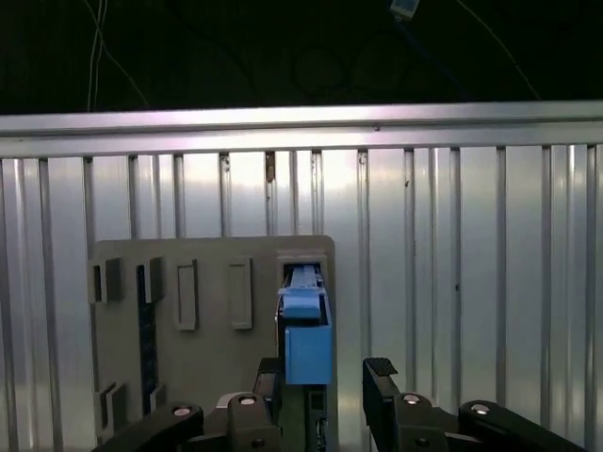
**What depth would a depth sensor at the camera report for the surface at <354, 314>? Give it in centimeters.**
33.0

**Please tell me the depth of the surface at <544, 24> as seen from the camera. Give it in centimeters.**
112.0

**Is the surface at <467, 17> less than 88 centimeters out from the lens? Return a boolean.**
false

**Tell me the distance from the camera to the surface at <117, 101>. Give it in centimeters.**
115.6

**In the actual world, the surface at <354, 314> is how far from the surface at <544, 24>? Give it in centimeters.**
126.3

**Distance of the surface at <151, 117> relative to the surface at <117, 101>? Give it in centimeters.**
98.9

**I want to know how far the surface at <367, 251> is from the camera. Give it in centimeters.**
33.0

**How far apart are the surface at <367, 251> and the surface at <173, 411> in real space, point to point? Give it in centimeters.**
24.5

